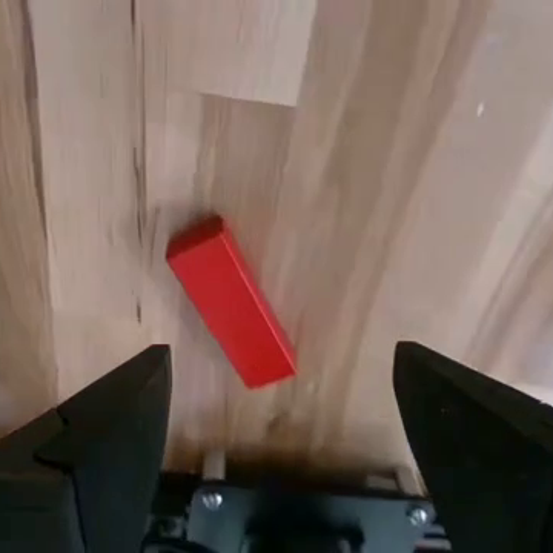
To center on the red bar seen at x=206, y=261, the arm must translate left.
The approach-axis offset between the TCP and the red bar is 0.08 m.
